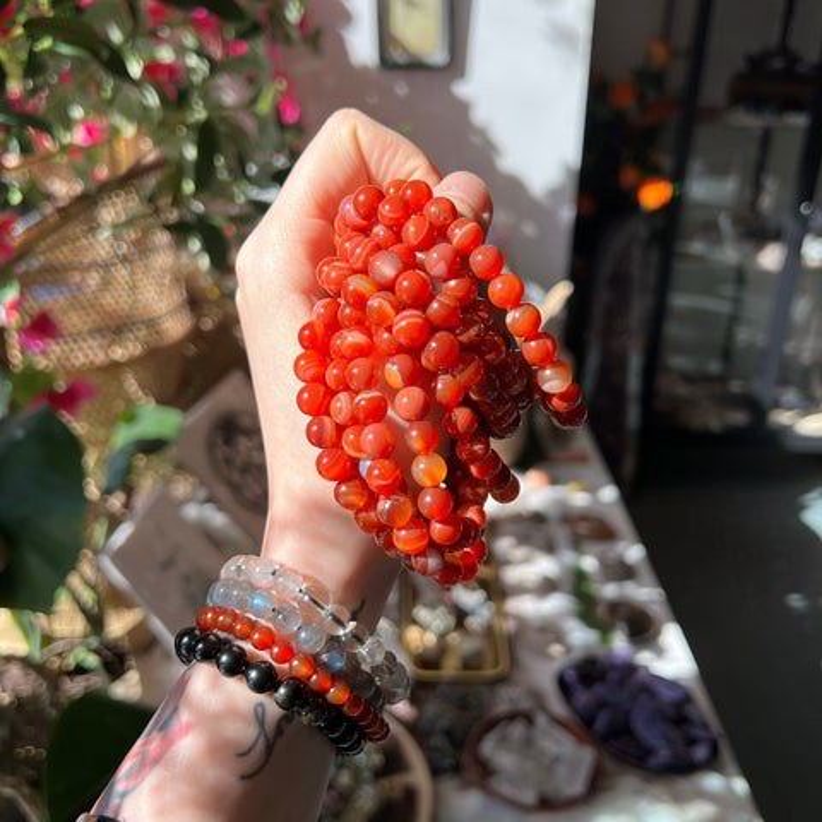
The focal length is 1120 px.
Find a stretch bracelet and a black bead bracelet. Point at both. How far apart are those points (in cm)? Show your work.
Stretch bracelet: at (293, 612), depth: about 33.6 cm
Black bead bracelet: at (271, 685), depth: about 33.2 cm
Offset across the image: about 2.2 cm
Depth offset = 33.6 - 33.2 = 0.4 cm
Straight-line distance = sqrt(offset across the image^2 + depth offset^2) = sqrt(2.2^2 + 0.4^2) = 2.2 cm
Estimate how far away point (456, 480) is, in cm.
35.0
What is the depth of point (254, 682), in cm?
32.9
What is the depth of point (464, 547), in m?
0.331
